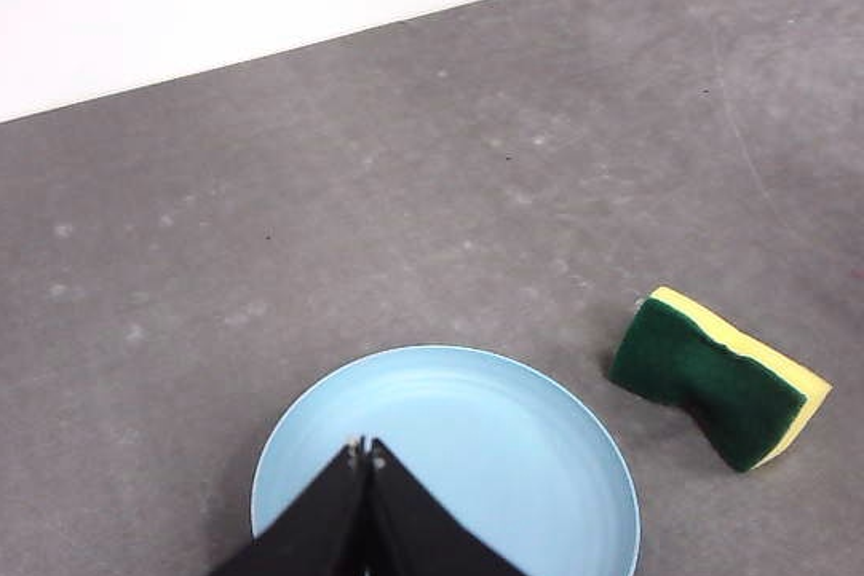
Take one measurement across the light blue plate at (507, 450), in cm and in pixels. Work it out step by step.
True size ≈ 19.7 cm
Opposite edges: (279, 423), (637, 499)
Apparent size = sqrt((637 - 279)^2 + (499 - 423)^2) = 366 px
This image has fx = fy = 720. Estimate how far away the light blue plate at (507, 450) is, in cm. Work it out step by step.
Depth = focal length * true size / apparent size = 720 * 19.7 / 366 = 38.8 cm
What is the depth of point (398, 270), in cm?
54.9
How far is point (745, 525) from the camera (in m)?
0.40
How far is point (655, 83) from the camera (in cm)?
72.6
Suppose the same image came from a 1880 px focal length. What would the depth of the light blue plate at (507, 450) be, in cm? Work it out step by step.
Depth = focal length * true size / apparent size = 1880 * 19.7 / 366 = 101.2 cm
